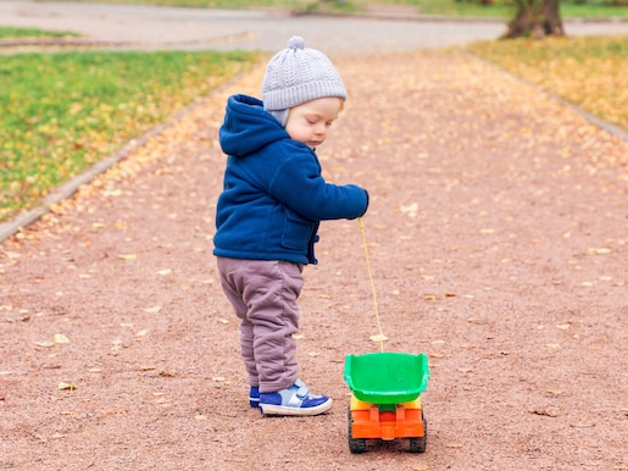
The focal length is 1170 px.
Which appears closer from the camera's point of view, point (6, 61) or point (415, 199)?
point (415, 199)

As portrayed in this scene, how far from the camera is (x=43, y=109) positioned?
14.2 m

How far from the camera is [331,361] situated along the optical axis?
555 centimetres

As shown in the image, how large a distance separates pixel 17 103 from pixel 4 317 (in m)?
8.68

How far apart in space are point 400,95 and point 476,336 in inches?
438

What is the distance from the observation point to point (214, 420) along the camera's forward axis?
4.76 meters

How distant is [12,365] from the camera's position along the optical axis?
5.57m

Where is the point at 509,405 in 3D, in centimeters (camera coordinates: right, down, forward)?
(80, 70, 484)

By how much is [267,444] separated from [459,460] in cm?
74

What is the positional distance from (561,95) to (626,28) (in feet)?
51.0

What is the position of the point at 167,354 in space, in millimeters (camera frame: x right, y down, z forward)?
(-716, 582, 5710)

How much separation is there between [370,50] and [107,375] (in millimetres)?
19762

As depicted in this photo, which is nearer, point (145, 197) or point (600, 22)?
point (145, 197)

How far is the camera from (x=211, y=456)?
14.2 feet

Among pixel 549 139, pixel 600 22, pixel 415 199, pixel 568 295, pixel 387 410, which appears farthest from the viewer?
pixel 600 22

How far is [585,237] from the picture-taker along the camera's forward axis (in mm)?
8087

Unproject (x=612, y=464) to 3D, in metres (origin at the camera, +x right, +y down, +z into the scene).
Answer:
(1.06, 0.81, 4.17)

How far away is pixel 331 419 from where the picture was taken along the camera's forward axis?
187 inches

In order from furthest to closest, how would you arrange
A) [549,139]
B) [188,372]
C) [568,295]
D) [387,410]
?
[549,139] → [568,295] → [188,372] → [387,410]

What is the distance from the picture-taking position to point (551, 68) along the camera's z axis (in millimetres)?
19249

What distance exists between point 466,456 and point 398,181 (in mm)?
6334

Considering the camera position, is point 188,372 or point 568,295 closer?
point 188,372

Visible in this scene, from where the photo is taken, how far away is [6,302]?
6730mm
